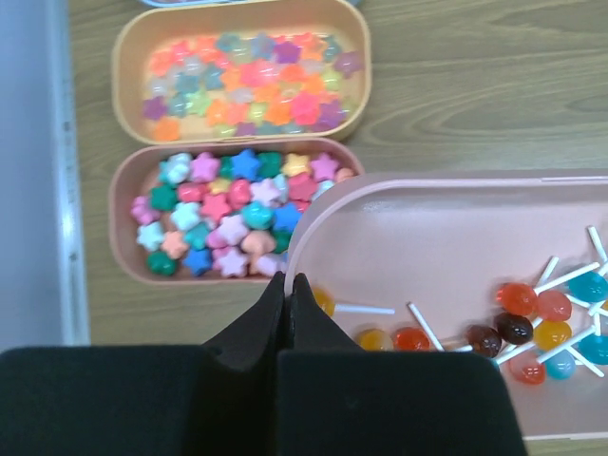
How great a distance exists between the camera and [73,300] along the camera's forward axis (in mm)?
340

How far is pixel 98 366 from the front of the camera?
33 mm

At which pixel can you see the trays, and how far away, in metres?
(122, 238), 0.283 metres

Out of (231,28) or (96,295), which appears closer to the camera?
(231,28)

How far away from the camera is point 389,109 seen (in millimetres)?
300

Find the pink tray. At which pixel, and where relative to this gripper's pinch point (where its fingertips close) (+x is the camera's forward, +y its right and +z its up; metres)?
(446, 238), offset (0.007, 0.066, 0.016)

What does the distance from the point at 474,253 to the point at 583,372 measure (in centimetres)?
8.5

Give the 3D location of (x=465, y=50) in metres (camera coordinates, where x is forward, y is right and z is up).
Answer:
(0.295, 0.127, 0.145)

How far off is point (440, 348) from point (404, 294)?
32mm

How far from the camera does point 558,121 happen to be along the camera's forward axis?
28.7cm

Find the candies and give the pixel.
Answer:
(229, 214)

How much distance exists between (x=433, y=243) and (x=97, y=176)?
0.295m

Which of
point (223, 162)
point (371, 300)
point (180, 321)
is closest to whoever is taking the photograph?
point (371, 300)

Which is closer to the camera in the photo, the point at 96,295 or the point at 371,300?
the point at 371,300

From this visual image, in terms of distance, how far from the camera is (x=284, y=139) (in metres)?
0.267

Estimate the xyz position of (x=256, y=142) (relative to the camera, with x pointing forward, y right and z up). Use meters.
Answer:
(0.268, -0.036, 0.065)

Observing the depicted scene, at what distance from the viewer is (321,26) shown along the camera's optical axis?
28.9 centimetres

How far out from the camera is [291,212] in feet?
0.894

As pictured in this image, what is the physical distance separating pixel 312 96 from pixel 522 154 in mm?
171

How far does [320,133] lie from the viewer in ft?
0.857
